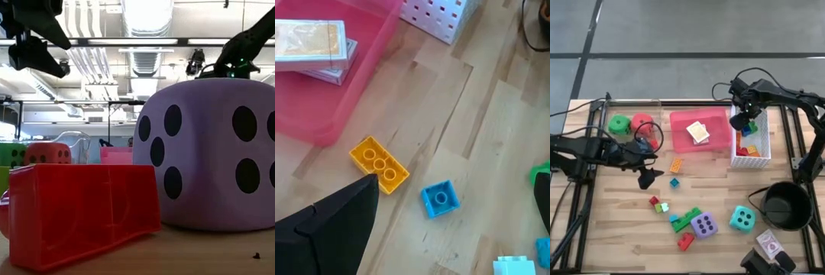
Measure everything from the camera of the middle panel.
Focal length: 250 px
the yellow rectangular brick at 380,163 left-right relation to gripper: left
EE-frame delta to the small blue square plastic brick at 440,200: 0.6 cm to the left, 10.3 cm down, 14.3 cm forward
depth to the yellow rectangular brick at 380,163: 27.8 cm
